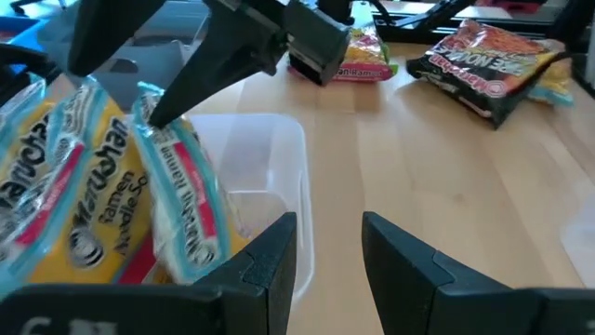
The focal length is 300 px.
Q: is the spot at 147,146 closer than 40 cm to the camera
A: Yes
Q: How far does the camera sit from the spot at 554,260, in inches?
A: 9.6 in
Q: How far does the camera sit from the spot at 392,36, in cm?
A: 48.2 cm
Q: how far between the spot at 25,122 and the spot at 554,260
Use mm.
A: 388 mm
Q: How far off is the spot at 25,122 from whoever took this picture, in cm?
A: 17.1 cm
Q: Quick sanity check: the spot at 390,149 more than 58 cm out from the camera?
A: No
